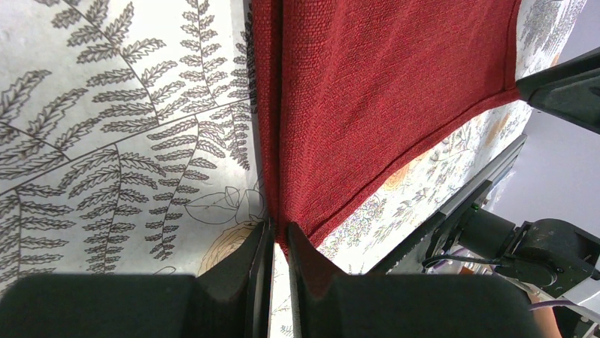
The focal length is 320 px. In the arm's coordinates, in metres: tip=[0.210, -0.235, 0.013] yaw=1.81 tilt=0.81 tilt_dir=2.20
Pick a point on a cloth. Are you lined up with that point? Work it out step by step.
Cloth: at (368, 67)
Going straight down, the gripper lands at: (278, 224)
Offset right in the picture: about 0.057 m
Offset up in the picture: about 0.061 m
Picture right, in the arm's axes = (cos(yaw), sin(yaw)) = (cos(1.81), sin(1.81)) = (-0.237, 0.972)
Picture up, in the arm's axes = (-sin(yaw), cos(yaw)) = (-0.972, -0.237)
Move = offset right * picture right + offset up * picture up = 0.057 * (-0.237, 0.972) + 0.061 * (-0.972, -0.237) = (-0.073, 0.041) m
Goal = tip + move = (0.210, -0.235) + (-0.073, 0.041) = (0.137, -0.194) m
Distance to move = sqrt((-0.073)^2 + 0.041^2) = 0.084 m
Lined up (within 0.02 m)? 0.084 >= 0.02, so no
